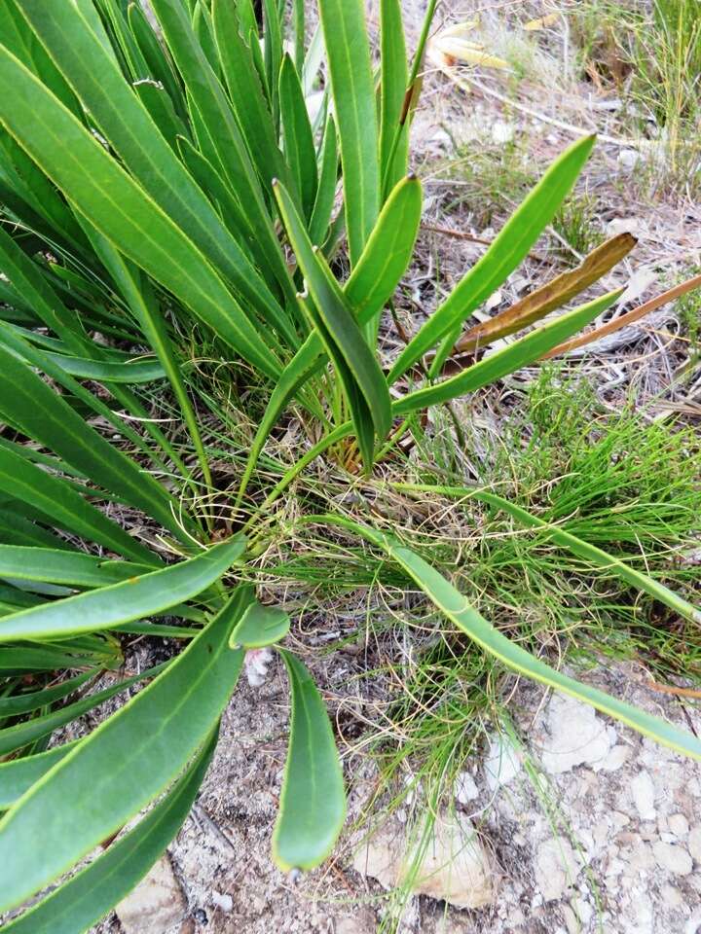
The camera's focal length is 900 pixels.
- nearer of the white stone at 438,863 and the broad green leaf at 337,317: the broad green leaf
